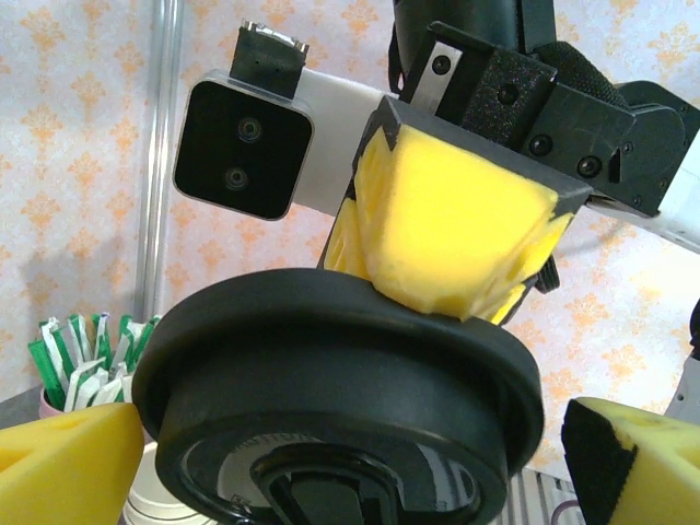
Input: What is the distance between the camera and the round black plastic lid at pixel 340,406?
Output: Approximately 6.0cm.
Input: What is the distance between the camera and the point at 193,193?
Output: Approximately 15.4cm.
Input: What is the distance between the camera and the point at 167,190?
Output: Approximately 81.7cm.
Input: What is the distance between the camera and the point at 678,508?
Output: Approximately 6.2cm.
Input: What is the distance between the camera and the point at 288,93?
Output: Approximately 14.9cm.
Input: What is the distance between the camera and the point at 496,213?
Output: Approximately 7.7cm.
